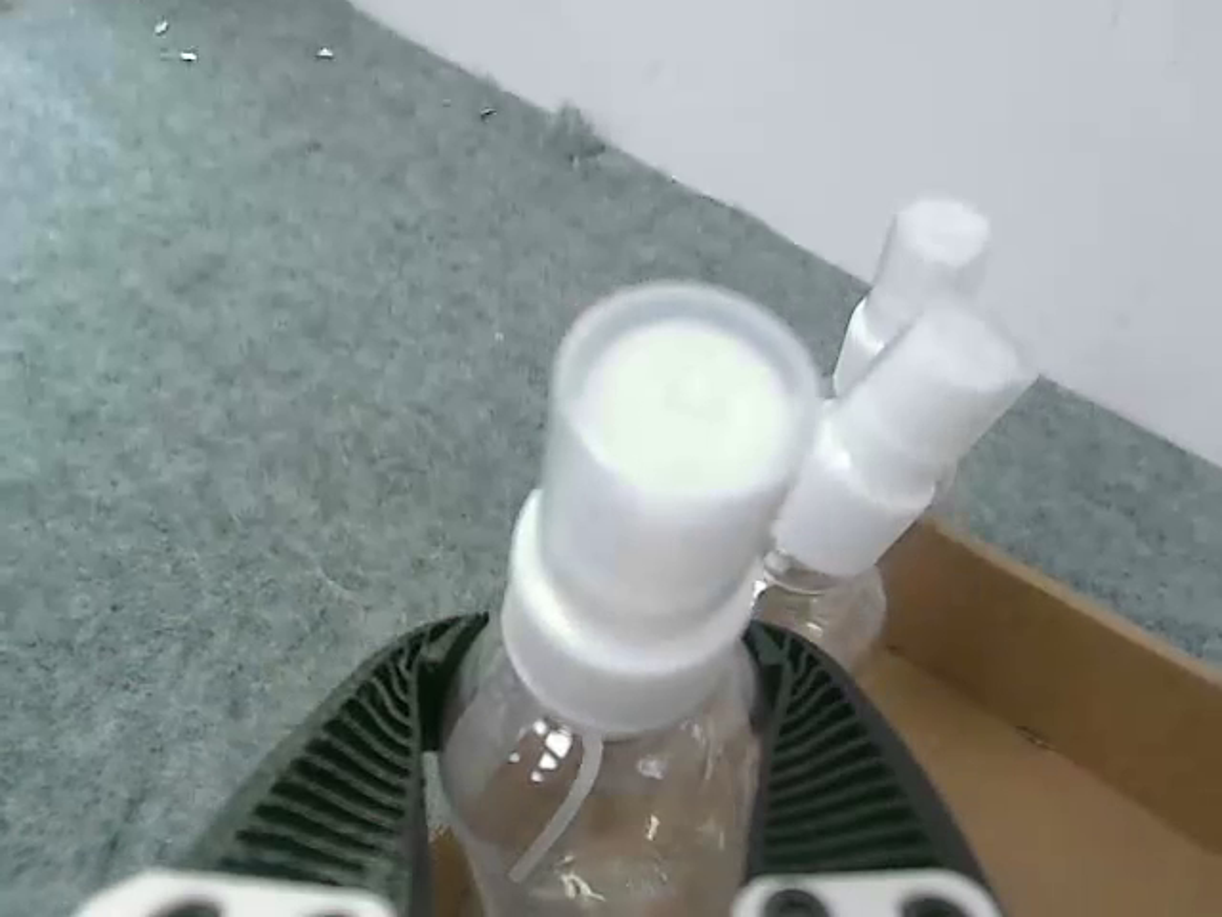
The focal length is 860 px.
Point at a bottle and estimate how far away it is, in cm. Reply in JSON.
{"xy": [944, 383], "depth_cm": 14.7}
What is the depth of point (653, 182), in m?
0.499
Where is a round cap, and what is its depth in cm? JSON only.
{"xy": [936, 249], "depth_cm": 17.8}
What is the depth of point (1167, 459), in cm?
35.4
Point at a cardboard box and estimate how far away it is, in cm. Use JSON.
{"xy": [1062, 730], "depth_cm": 25.1}
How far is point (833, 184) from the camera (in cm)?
46.8
